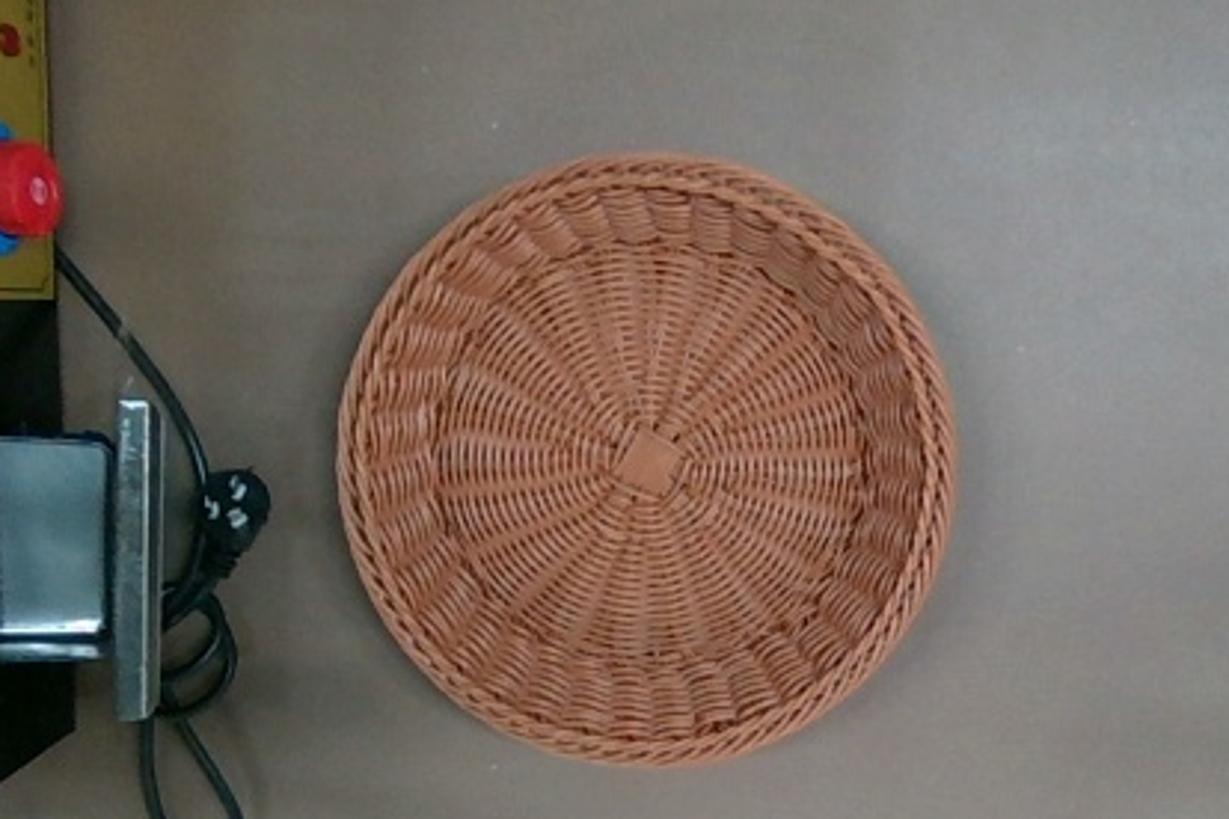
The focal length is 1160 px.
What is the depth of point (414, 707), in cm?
62.5
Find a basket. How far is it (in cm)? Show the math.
Location: (645, 413)
Opposite edges: (339, 459), (954, 459)
Span in pixels = 954 - 339 = 615 px
Physical span ≈ 29.1 cm
Distance = focal length · physical span / span in pixels = 1160 · 29.1 / 615 = 54.9 cm
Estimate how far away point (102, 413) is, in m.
0.591
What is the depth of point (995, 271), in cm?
57.8
